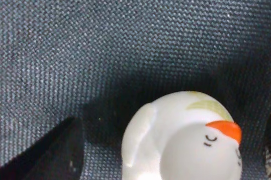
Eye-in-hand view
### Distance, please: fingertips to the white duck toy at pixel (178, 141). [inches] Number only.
0.9

